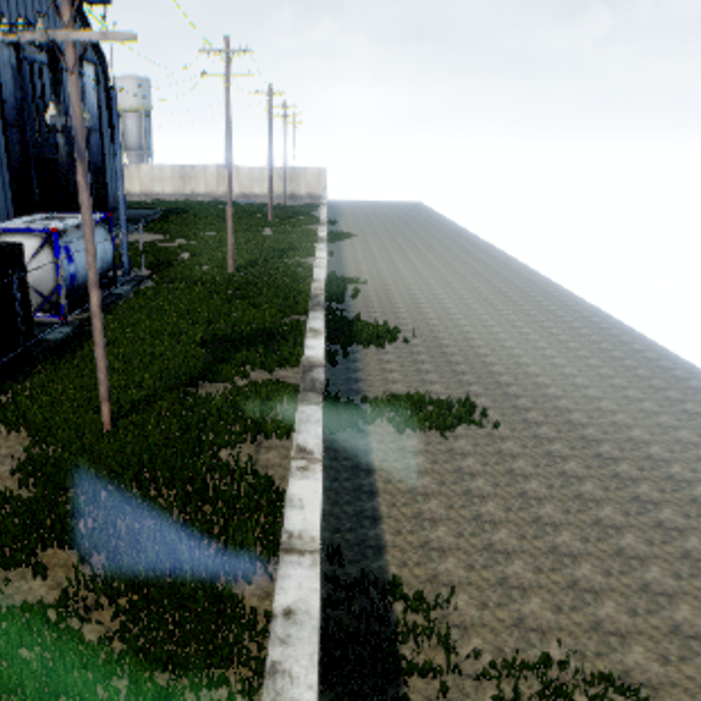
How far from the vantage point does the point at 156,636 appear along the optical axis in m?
8.28

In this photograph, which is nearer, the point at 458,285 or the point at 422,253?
the point at 458,285

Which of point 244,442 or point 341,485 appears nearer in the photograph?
point 341,485

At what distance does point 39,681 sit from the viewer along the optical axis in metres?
7.42

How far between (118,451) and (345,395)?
660 cm

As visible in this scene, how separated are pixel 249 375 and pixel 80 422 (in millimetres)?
5289

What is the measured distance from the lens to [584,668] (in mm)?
8586

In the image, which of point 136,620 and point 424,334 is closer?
point 136,620

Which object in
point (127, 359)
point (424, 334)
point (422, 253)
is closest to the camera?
point (127, 359)

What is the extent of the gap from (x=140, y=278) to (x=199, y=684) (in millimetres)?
27976

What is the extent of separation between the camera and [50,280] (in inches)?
976

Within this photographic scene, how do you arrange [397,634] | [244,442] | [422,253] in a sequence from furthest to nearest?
[422,253]
[244,442]
[397,634]

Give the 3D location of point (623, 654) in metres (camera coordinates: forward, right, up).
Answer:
(8.91, 3.40, -3.82)

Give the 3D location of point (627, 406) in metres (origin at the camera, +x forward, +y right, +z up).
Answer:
(18.55, 6.71, -1.51)

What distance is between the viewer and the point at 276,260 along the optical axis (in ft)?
128

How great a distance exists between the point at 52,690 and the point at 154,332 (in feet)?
54.7

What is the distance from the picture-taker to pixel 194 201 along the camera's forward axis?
78.0m

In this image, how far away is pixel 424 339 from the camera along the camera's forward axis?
24.6 meters

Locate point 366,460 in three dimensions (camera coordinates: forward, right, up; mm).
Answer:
(14469, 298, -2258)

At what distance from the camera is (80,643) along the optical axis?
759 cm

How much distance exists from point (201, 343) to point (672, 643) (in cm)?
1565

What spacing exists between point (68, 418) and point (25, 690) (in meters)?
8.45

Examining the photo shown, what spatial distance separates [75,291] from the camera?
26669mm
